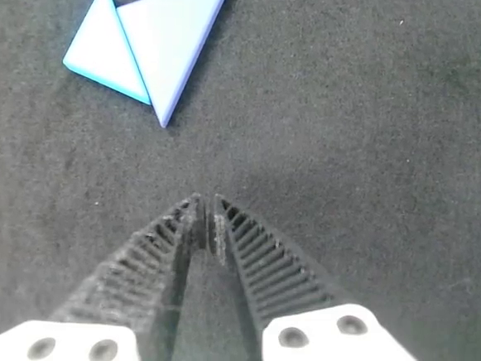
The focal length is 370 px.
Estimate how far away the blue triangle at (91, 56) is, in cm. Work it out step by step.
Physical size ≈ 2.5 cm
Endpoints: (66, 66), (128, 43)
Size in pixels = √((128 - 66)² + (66 - 43)²) = 66 px
Depth = focal length · physical size / size in pixels = 370 · 2.5 / 66 = 14.0 cm
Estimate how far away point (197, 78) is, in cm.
15.4
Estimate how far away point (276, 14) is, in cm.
16.0
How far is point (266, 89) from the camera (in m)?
0.156
